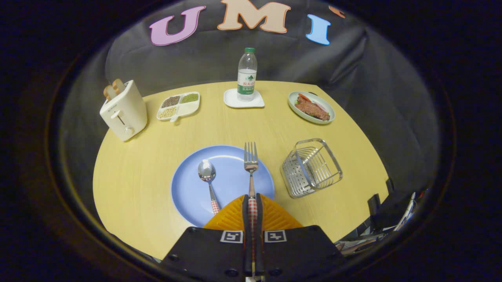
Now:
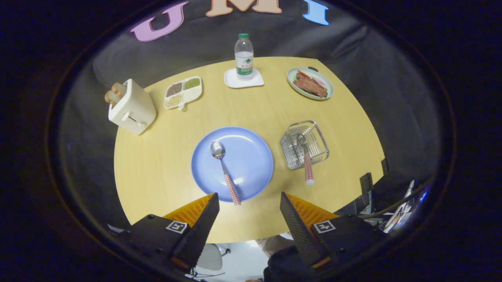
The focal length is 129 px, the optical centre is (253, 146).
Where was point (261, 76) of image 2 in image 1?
[262, 98]
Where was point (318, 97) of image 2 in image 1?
[320, 121]
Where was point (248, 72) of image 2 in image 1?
[249, 91]
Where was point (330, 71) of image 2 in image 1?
[329, 97]
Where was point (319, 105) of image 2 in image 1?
[321, 129]
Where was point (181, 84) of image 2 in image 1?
[179, 98]
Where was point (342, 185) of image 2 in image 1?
[351, 212]
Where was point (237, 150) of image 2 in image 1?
[230, 174]
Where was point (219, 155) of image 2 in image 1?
[207, 177]
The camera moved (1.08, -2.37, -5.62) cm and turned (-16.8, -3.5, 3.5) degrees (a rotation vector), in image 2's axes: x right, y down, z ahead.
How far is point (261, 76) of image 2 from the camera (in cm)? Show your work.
Match in image 1: (262, 98)
Lens distortion: too large to triangulate
Estimated depth ≈ 44.7 cm
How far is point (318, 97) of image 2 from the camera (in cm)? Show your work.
Match in image 1: (320, 121)
Lens distortion: too large to triangulate
Estimated depth ≈ 38.7 cm
